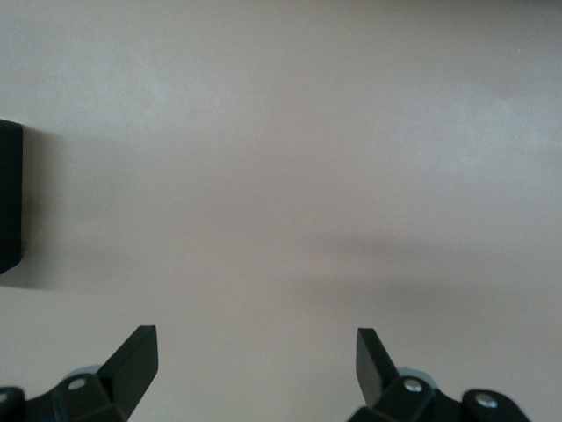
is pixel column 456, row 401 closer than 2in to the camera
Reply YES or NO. NO
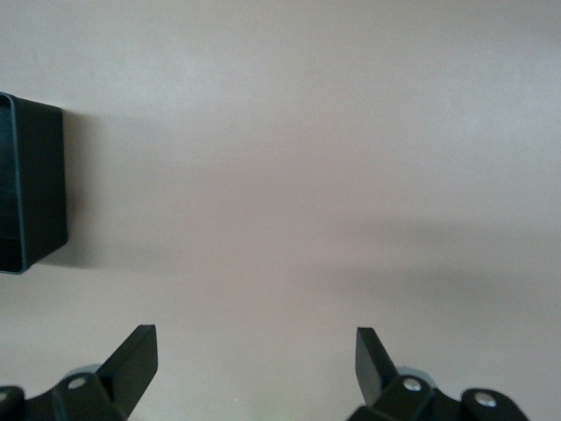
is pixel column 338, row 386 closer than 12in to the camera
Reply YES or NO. NO
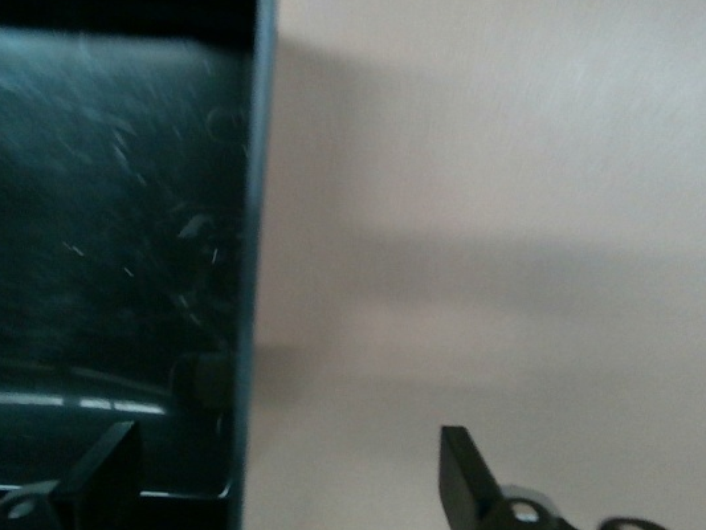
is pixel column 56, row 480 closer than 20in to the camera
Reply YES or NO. YES
